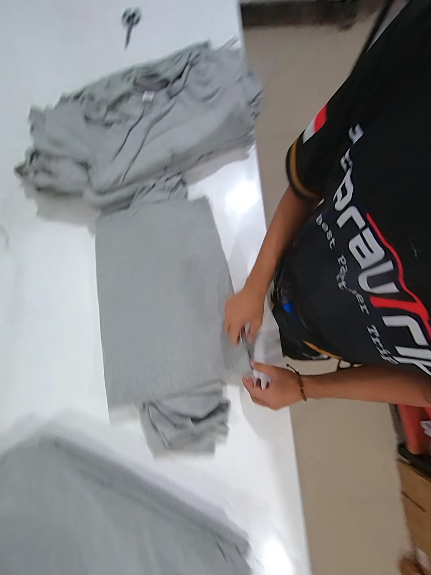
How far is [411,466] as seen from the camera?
1.11 meters

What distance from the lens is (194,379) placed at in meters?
0.52

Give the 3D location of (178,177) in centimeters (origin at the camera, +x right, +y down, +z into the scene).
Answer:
(-11.4, -33.9, 65.2)

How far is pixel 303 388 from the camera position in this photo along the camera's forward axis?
1.446 feet

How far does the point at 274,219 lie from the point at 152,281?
34.8 cm

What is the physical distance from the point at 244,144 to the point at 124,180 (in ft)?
1.31

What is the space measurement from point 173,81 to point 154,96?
7.3 cm

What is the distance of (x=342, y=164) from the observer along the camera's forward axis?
0.865 feet

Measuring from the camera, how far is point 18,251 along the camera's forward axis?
657 mm

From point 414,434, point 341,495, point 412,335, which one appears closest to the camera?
point 412,335

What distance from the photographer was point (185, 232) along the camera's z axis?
622 millimetres

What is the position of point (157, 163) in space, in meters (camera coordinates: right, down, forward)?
(-0.176, -0.375, 0.639)

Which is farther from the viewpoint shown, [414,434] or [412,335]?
[414,434]

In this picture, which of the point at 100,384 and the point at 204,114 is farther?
the point at 204,114

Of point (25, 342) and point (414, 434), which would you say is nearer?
point (25, 342)

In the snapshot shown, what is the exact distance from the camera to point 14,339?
609 millimetres

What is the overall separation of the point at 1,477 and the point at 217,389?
48.8 centimetres

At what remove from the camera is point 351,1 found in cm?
166.5

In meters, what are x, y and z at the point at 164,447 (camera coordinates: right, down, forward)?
(-0.115, 0.361, 0.477)

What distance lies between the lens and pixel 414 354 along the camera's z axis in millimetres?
223

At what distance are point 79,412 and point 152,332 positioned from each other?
28.1 centimetres

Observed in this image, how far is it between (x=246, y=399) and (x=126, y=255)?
1.641 ft

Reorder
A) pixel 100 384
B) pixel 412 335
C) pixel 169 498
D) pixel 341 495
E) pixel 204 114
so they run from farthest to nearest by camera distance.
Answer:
pixel 341 495 > pixel 204 114 > pixel 100 384 > pixel 169 498 > pixel 412 335
